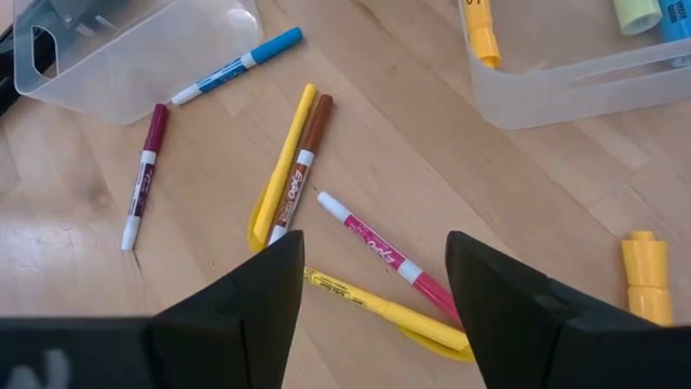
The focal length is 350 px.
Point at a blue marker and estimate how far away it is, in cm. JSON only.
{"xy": [288, 38], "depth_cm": 29.2}
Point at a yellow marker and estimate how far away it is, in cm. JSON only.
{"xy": [644, 250], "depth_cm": 17.9}
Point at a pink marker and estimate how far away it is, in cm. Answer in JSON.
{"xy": [418, 279], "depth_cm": 21.7}
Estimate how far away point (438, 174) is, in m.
0.235
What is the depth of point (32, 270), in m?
0.343
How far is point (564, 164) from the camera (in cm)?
21.2
